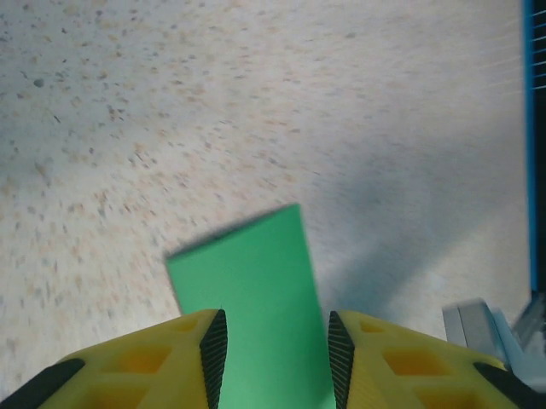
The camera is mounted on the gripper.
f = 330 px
The estimated depth of the paper near <252, 285> from the camera is 0.201 meters.
The estimated depth of the surface at <322, 94> from the camera is 0.230 meters.
The estimated depth of the surface at <446, 145> from the camera is 0.346 meters.
The estimated depth of the surface at <119, 233> from the camera is 0.153 meters.
The estimated depth of the surface at <236, 103> from the camera is 0.189 meters.
The estimated depth of the surface at <338, 294> from the camera is 0.251 meters.
Between the surface at <383, 130> and the surface at <490, 242>, the object deeper in the scene is the surface at <490, 242>.
